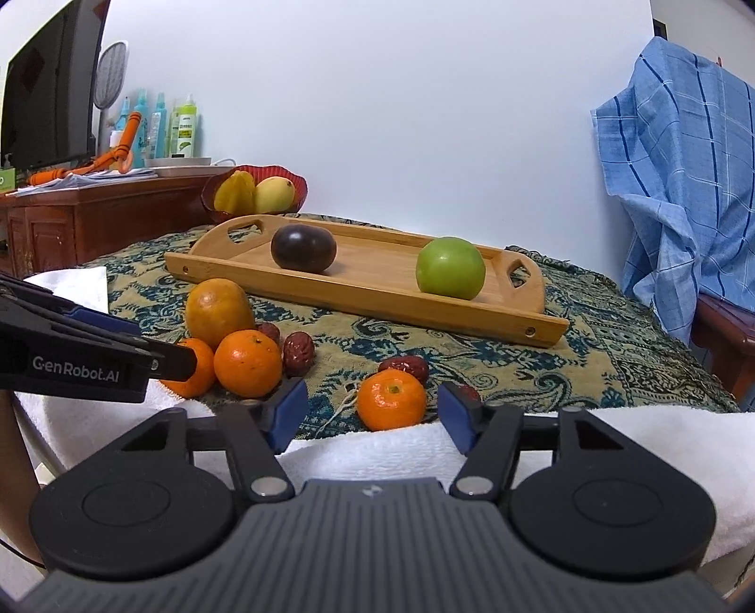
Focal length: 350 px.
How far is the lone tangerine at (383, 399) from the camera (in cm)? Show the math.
Real size ≈ 3.7 cm
Endpoints: (356, 404), (426, 392)
Size in pixels = √((426 − 356)² + (404 − 392)²) = 71 px
Depth = focal length × real size / size in pixels = 350 × 3.7 / 71 = 18.2 cm
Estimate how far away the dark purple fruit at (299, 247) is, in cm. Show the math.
Real size ≈ 6.6 cm
Endpoints: (271, 243), (336, 253)
Size in pixels = √((336 − 271)² + (253 − 243)²) = 66 px
Depth = focal length × real size / size in pixels = 350 × 6.6 / 66 = 35.0 cm
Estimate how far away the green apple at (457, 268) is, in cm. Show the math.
Real size ≈ 5.9 cm
Endpoints: (417, 261), (485, 273)
Size in pixels = √((485 − 417)² + (273 − 261)²) = 69 px
Depth = focal length × real size / size in pixels = 350 × 5.9 / 69 = 29.9 cm
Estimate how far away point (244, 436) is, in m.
0.075
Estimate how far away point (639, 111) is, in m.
0.545
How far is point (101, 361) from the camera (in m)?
0.088
